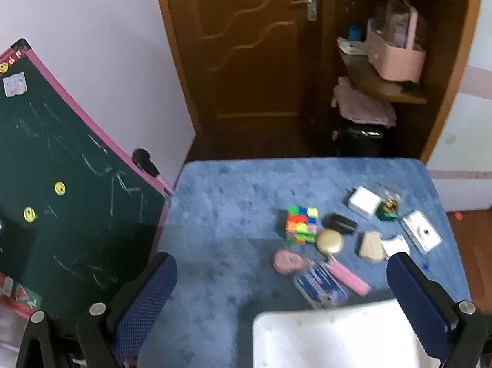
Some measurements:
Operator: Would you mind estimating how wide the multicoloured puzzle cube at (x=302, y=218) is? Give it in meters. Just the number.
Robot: 0.054
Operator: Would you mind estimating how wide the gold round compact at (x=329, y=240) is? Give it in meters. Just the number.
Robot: 0.050
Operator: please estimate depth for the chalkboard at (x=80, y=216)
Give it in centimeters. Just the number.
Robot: 42.3
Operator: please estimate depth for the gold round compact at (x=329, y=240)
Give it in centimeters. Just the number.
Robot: 46.1
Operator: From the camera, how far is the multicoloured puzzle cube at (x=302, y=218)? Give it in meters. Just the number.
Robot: 0.454
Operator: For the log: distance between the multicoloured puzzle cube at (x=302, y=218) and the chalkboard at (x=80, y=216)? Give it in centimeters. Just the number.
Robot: 48.5
